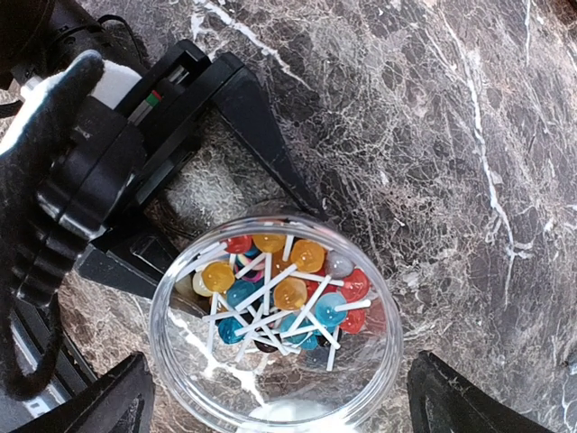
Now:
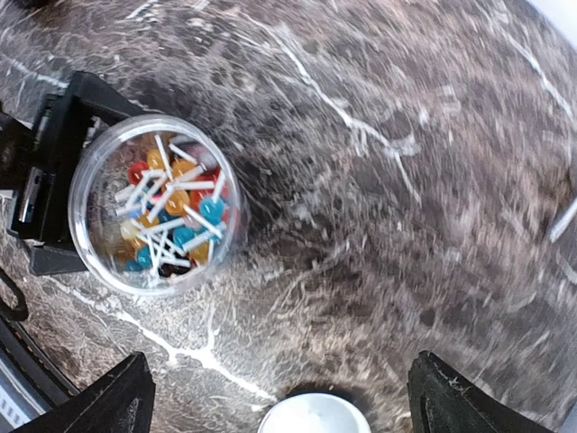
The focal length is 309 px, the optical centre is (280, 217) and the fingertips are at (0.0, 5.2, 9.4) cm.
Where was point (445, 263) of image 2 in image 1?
[492, 365]
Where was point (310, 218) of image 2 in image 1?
[416, 290]
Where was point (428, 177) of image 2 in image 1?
[524, 284]
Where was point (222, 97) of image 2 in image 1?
[387, 106]
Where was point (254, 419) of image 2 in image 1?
out of view
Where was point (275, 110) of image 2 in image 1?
[436, 154]
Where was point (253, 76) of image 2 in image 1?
[429, 98]
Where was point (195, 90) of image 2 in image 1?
[357, 78]
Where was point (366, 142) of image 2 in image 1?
[497, 230]
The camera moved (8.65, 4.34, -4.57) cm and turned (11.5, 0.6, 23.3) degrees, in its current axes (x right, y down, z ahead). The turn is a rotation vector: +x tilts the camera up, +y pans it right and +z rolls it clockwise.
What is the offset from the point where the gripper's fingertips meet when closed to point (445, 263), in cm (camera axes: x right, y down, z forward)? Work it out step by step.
Match in image 1: (492, 365)
Lens distortion: too large to triangulate
Depth by eye ≈ 22.6 cm
Right of the camera ≈ 13.5 cm
Down from the camera ≈ 3.8 cm
Offset = (right, down, depth) - fingertips = (13.5, 3.8, 22.6) - (0.0, 5.2, 9.4) = (13.5, -1.4, 13.2) cm
Between the fingers? no
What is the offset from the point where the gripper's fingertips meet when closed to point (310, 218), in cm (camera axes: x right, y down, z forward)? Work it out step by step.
Match in image 1: (416, 290)
Lens distortion: too large to triangulate
Depth by eye ≈ 22.7 cm
Right of the camera = (x - centre x) * depth / focal length = (310 - 280) * 22.7 / 309 = 2.2 cm
Down from the camera = (y - centre y) * depth / focal length = (218 - 217) * 22.7 / 309 = 0.1 cm
Offset = (right, down, depth) - fingertips = (2.2, 0.1, 22.7) - (0.0, 5.2, 9.4) = (2.2, -5.1, 13.3) cm
Between the fingers? no
